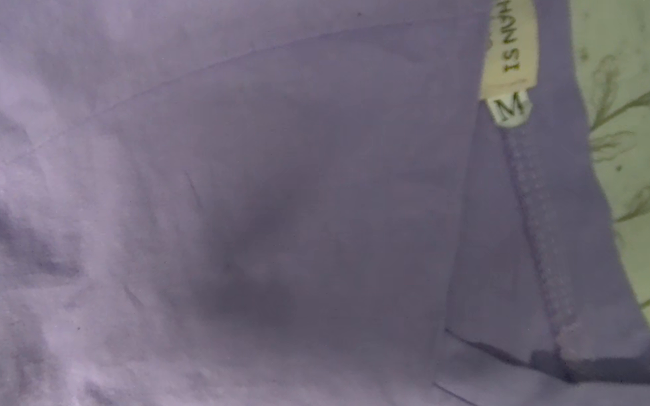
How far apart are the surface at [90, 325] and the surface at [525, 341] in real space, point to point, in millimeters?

My estimate is 130 mm.

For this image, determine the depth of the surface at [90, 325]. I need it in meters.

Roughly 0.127 m.

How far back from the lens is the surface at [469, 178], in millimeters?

Roughly 146 mm.

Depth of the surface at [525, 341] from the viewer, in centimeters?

Roughly 14.9 cm.

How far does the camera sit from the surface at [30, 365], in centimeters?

Depth: 12.3 cm.

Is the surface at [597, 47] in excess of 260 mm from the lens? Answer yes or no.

no

